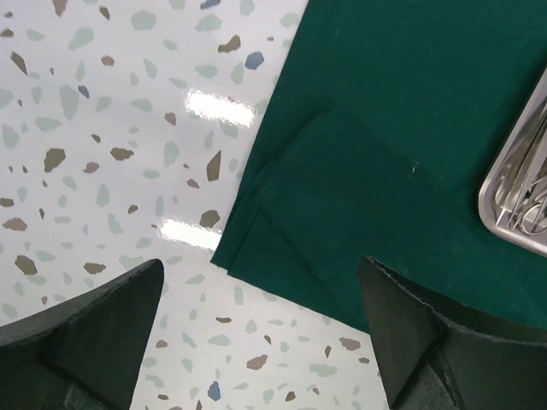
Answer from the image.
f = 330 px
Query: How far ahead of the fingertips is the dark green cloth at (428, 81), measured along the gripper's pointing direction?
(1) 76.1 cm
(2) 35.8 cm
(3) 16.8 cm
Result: 3
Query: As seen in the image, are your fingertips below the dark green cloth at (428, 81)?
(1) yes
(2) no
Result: 1
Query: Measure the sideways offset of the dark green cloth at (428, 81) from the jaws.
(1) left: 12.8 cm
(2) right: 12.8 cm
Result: 2
